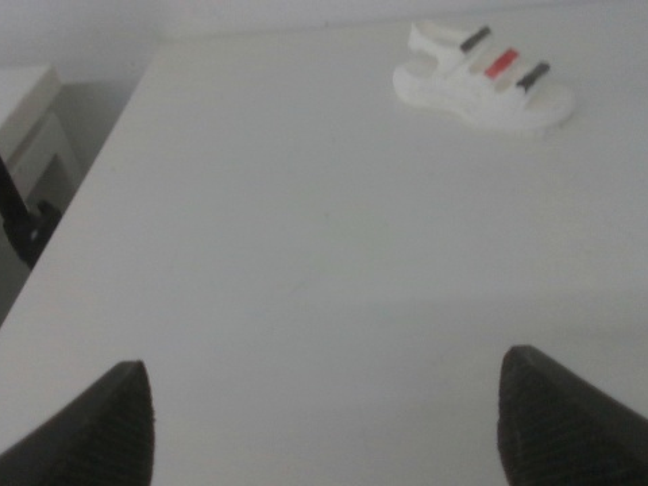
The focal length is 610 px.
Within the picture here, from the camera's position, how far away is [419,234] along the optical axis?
33.9cm

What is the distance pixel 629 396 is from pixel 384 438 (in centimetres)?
9.9

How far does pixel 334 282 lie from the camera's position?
12.49 inches

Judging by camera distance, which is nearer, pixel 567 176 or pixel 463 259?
pixel 463 259

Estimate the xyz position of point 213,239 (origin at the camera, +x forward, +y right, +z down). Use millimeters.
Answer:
(357, -65, -2)

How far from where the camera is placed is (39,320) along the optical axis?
1.049ft

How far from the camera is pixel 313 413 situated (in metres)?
0.257

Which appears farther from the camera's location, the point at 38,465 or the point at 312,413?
the point at 312,413

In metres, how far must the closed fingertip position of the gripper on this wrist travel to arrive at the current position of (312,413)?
0.144

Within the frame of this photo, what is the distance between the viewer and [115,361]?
0.292 m

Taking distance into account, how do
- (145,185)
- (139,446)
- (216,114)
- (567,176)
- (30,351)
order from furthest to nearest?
(216,114) → (145,185) → (567,176) → (30,351) → (139,446)

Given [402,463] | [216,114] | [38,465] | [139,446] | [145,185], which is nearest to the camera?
[38,465]

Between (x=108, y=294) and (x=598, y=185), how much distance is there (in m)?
0.281

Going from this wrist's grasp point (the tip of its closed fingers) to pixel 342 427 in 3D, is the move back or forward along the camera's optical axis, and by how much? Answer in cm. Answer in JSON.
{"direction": "forward", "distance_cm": 13.2}

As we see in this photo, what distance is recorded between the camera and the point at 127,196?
1.325 feet

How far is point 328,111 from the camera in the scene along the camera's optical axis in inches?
18.21

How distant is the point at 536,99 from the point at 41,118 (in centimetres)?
44.2

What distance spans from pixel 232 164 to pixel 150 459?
320 millimetres

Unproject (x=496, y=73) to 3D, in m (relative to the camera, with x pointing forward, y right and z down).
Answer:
(0.407, 0.113, -0.112)

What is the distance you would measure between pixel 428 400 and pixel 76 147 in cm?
57.0

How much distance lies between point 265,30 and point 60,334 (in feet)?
1.296

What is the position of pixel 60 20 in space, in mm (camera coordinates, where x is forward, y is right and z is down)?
(602, -261, -220)

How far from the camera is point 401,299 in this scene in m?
0.303

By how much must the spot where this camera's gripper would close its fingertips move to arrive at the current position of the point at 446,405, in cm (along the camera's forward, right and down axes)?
(13.4, 4.9, 3.6)

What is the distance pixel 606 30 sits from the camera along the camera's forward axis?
51.5cm

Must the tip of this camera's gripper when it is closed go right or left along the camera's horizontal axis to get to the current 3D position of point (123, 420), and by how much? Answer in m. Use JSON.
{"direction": "left", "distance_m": 0.035}
